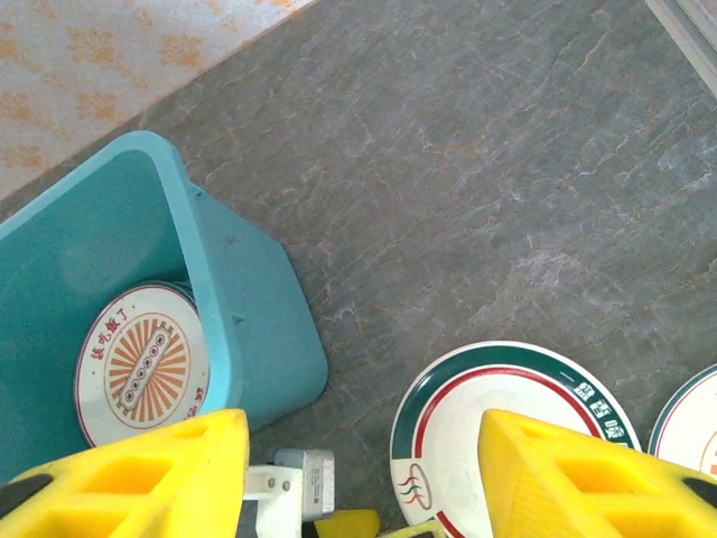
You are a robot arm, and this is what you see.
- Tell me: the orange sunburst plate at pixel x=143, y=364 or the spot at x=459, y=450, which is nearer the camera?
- the spot at x=459, y=450
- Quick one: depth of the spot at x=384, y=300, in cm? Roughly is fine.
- 41 centimeters
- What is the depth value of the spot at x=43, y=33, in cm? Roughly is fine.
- 47 centimeters
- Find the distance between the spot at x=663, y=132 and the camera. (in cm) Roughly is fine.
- 35 centimeters
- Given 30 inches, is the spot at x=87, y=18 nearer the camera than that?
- yep
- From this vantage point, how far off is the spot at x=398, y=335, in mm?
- 395 millimeters
